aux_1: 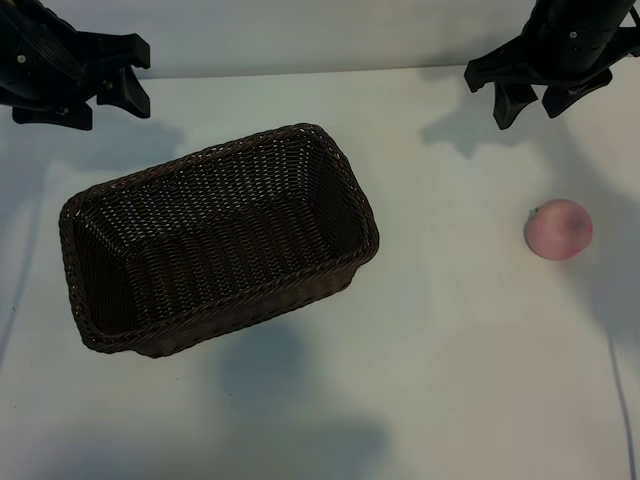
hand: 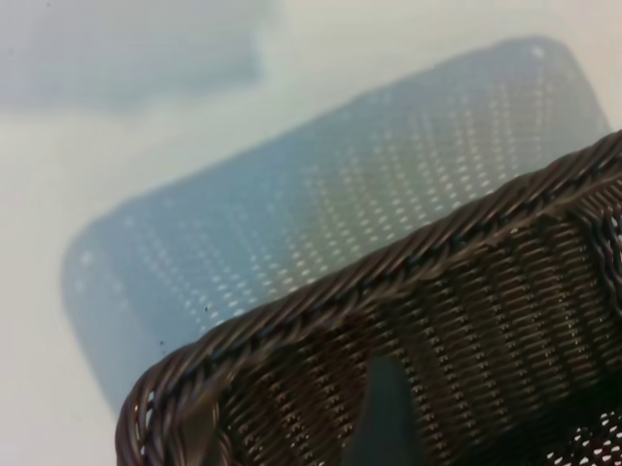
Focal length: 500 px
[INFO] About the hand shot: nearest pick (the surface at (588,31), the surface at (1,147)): The surface at (1,147).
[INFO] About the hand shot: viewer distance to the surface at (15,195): 263 millimeters.
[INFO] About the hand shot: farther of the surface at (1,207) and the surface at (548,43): The surface at (548,43).
